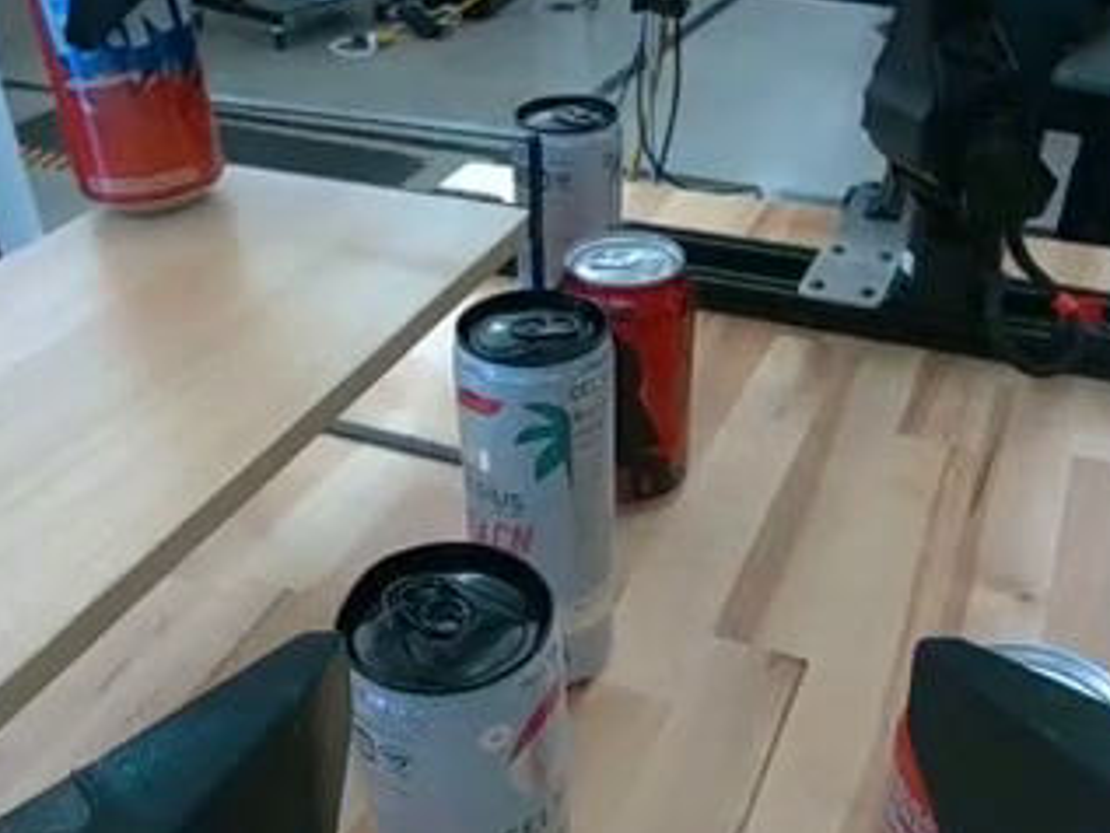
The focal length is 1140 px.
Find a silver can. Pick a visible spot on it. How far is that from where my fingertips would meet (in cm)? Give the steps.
Where the fingertips would meet: pixel (633, 685), depth ≈ 11.0 cm
Silver can: pixel (530, 334), depth ≈ 39.6 cm
Forward = object depth - fingertip depth = 39.6 - 11.0 = 28.6 cm
Right of the fingertips ≈ -0.9 cm
Down from the fingertips ≈ -7.2 cm
Straight-line distance = sqrt(forward^2 + right^2 + down^2) = sqrt(28.6^2 + (-0.9)^2 + (-7.2)^2) = 29.5 cm
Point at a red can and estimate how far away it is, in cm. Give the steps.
Location: (134, 103)
Edges: (49, 70), (198, 33)
Size in pixels = sqrt((198 - 49)^2 + (70 - 33)^2) = 154 px
Actual size ≈ 6.4 cm
Distance from the camera = focal length * actual size / size in pixels = 1140 * 6.4 / 154 = 47.4 cm
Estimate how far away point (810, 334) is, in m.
0.695
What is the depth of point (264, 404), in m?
0.383
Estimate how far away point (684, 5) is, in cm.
115.4
